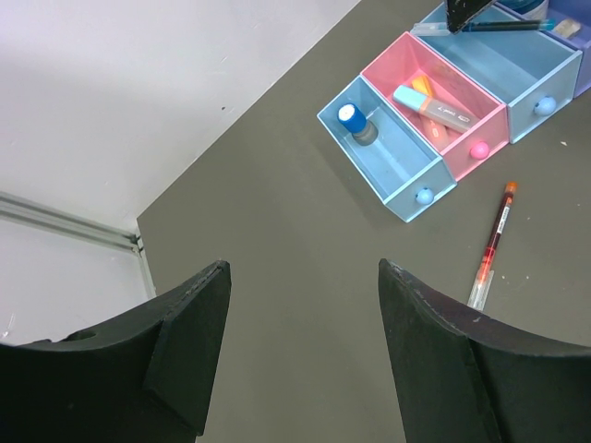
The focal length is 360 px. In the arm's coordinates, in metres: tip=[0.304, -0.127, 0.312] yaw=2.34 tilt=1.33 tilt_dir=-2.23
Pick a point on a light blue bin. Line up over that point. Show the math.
Light blue bin: at (404, 171)
Going straight down, the gripper lands at: (445, 338)
Gap right in the picture ≈ -0.015 m
Gap up in the picture ≈ 0.203 m
Picture right, in the arm's axes = (cos(yaw), sin(yaw)) = (cos(2.34), sin(2.34)) = (-0.696, 0.718)
Picture up, in the arm's axes = (-sin(yaw), cos(yaw)) = (-0.718, -0.696)
Move = gap right × picture right + gap up × picture up = -0.015 × (-0.696, 0.718) + 0.203 × (-0.718, -0.696) = (-0.135, -0.152) m
Target = tip + move = (0.304, -0.127) + (-0.135, -0.152) = (0.169, -0.279) m
Distance to move = √((-0.135)² + (-0.152)²) = 0.203 m
Lined up before moving (within 0.02 m)? 0.203 ≥ 0.02, so no
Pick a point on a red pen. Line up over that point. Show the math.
Red pen: at (483, 281)
Going straight down, the gripper lands at: (445, 338)
Gap right in the picture ≈ 0.047 m
Gap up in the picture ≈ 0.053 m
Picture right, in the arm's axes = (cos(yaw), sin(yaw)) = (cos(2.34), sin(2.34)) = (-0.696, 0.718)
Picture up, in the arm's axes = (-sin(yaw), cos(yaw)) = (-0.718, -0.696)
Move = gap right × picture right + gap up × picture up = 0.047 × (-0.696, 0.718) + 0.053 × (-0.718, -0.696) = (-0.071, -0.003) m
Target = tip + move = (0.304, -0.127) + (-0.071, -0.003) = (0.233, -0.130) m
Distance to move = √((-0.071)² + (-0.003)²) = 0.071 m
Lined up before moving (within 0.02 m)? 0.071 ≥ 0.02, so no
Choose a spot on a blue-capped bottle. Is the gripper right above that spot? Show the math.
Blue-capped bottle: at (364, 131)
Going straight down, the gripper lands at: (445, 338)
Gap right in the picture ≈ -0.054 m
Gap up in the picture ≈ 0.260 m
Picture right, in the arm's axes = (cos(yaw), sin(yaw)) = (cos(2.34), sin(2.34)) = (-0.696, 0.718)
Picture up, in the arm's axes = (-sin(yaw), cos(yaw)) = (-0.718, -0.696)
Move = gap right × picture right + gap up × picture up = -0.054 × (-0.696, 0.718) + 0.260 × (-0.718, -0.696) = (-0.149, -0.220) m
Target = tip + move = (0.304, -0.127) + (-0.149, -0.220) = (0.155, -0.347) m
Distance to move = √((-0.149)² + (-0.220)²) = 0.266 m
Lined up (within 0.02 m)? 0.266 ≥ 0.02, so no
